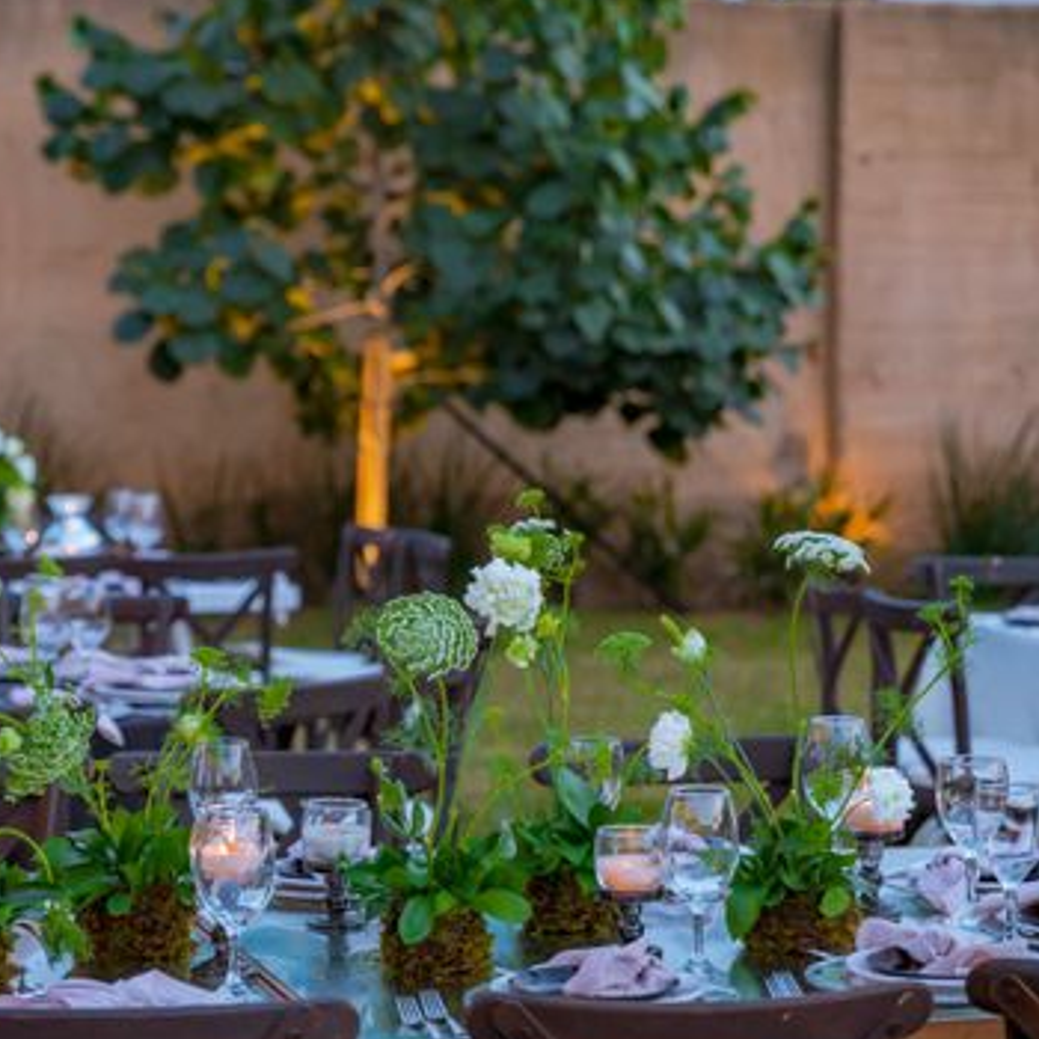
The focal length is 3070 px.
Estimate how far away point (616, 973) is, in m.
3.184
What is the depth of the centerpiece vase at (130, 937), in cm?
341.4
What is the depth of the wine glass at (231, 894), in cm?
322.2
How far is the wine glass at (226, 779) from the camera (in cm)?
349.2
